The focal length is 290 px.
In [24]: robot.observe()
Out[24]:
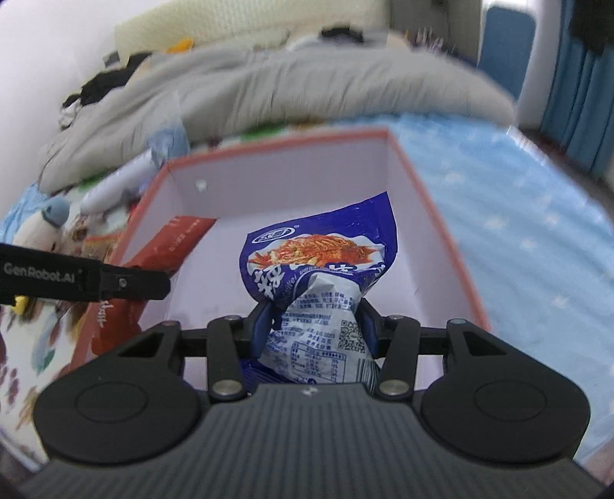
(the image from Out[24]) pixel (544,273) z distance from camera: 28.0 centimetres.
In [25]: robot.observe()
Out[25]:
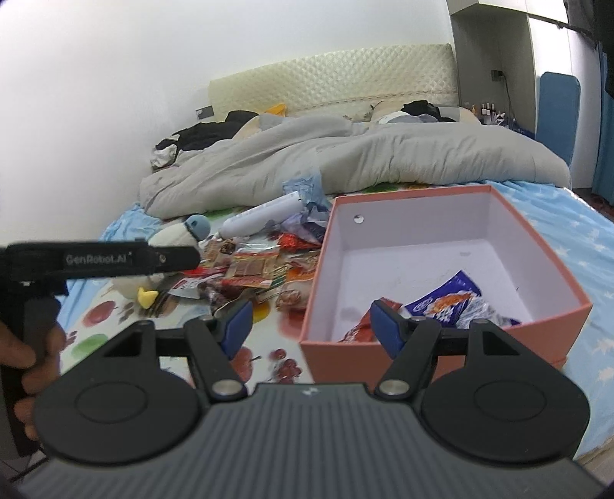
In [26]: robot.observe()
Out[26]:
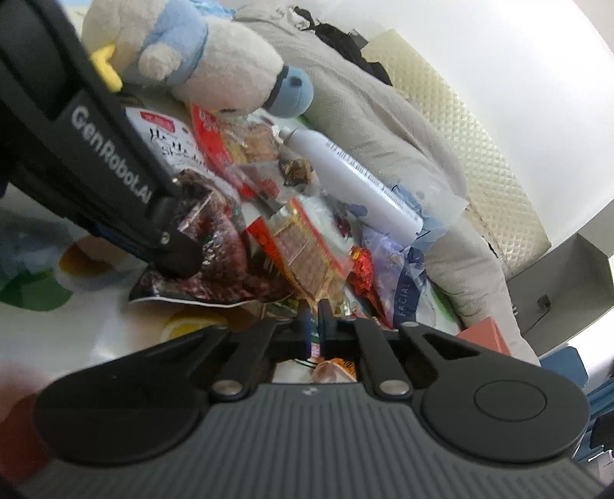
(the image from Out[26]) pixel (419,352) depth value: 7.1 centimetres.
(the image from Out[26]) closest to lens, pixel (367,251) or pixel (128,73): Pixel (128,73).
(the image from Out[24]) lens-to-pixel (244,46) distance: 143.4 centimetres.
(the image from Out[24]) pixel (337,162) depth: 36.2 centimetres.
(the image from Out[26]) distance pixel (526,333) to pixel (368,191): 190.9 centimetres.
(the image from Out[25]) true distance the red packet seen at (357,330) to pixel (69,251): 34.4 centimetres.
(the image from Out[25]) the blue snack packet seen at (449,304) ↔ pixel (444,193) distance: 21.3 centimetres.
